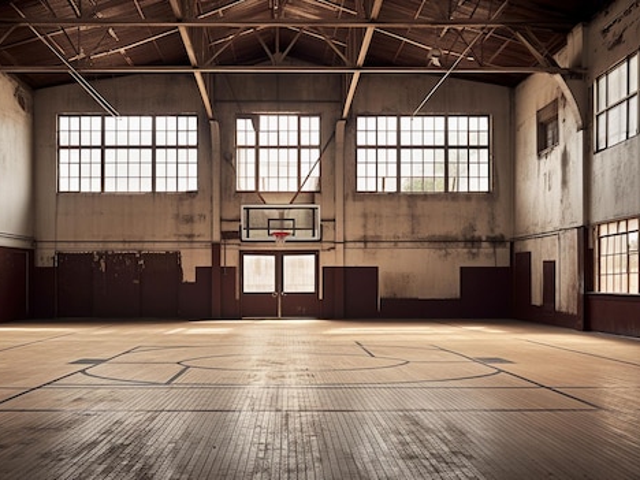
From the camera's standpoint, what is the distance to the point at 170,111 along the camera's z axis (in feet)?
85.4

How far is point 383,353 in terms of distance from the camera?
13.8 meters

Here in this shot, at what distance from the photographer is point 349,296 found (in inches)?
1032

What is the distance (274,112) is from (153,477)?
22.2 m

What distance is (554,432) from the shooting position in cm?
675

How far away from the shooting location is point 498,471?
17.8ft

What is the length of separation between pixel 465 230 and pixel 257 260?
7.61m

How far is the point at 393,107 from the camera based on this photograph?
2648cm

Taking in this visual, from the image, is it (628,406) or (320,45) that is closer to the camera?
(628,406)

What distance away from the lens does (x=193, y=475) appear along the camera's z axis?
17.1 feet

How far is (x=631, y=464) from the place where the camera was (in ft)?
18.6

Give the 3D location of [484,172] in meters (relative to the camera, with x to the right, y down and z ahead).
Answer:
(5.97, -2.43, 26.63)

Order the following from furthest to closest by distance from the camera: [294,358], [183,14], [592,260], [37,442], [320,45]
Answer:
[320,45] → [592,260] → [183,14] → [294,358] → [37,442]

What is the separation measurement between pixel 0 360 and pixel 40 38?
1104cm

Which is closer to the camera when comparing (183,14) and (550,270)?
(183,14)

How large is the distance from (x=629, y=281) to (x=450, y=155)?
9.87 m

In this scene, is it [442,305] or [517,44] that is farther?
[442,305]

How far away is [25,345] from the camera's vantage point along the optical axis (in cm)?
1510

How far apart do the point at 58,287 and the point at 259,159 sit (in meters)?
8.63

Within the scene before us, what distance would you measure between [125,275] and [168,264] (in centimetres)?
164

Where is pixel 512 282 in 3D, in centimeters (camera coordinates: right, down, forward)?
(686, 152, 2632)

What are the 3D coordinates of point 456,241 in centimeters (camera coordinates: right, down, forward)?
(490, 5, 2641)

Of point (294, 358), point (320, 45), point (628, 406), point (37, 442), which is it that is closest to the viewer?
point (37, 442)
